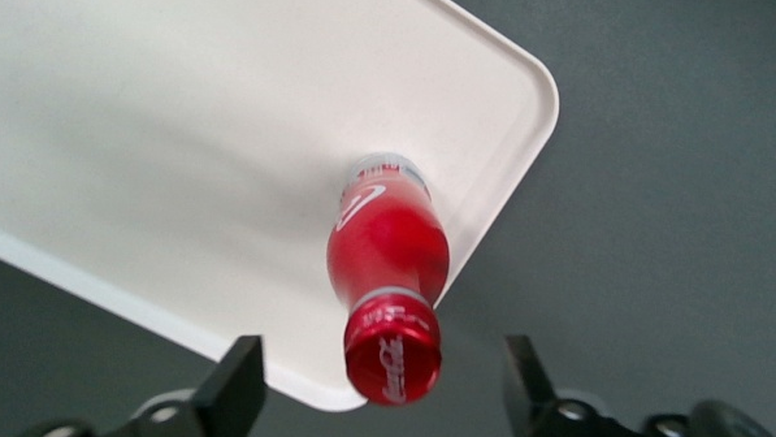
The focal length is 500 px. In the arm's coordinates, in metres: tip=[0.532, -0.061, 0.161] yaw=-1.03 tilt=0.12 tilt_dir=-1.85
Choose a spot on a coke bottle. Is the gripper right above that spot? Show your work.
Coke bottle: at (386, 277)
Spot straight below the gripper: (377, 352)
Gap right in the image: about 0.004 m
Gap up in the image: about 0.015 m
Image right, in the arm's axes = (cos(yaw), sin(yaw)) = (cos(-1.03), sin(-1.03)) = (0.515, -0.857)
Image up, in the arm's axes = (-sin(yaw), cos(yaw)) = (0.857, 0.515)
Move = gap right * image right + gap up * image up = 0.004 * (0.515, -0.857) + 0.015 * (0.857, 0.515) = (0.015, 0.004) m
Target = tip + move = (0.532, -0.061) + (0.015, 0.004) = (0.547, -0.057) m
Length of the move = sqrt(0.015^2 + 0.004^2) = 0.016 m
Lined up (within 0.02 m)? 0.016 < 0.02, so yes
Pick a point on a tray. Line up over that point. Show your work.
Tray: at (156, 102)
Spot straight below the gripper: (377, 352)
Gap right in the image: about -0.121 m
Gap up in the image: about 0.070 m
Image right, in the arm's axes = (cos(yaw), sin(yaw)) = (cos(-1.03), sin(-1.03)) = (0.515, -0.857)
Image up, in the arm's axes = (-sin(yaw), cos(yaw)) = (0.857, 0.515)
Move = gap right * image right + gap up * image up = -0.121 * (0.515, -0.857) + 0.070 * (0.857, 0.515) = (-0.002, 0.140) m
Target = tip + move = (0.532, -0.061) + (-0.002, 0.140) = (0.530, 0.079) m
Length of the move = sqrt((-0.002)^2 + 0.140^2) = 0.140 m
Lined up to begin with (within 0.02 m)? 0.140 >= 0.02, so no
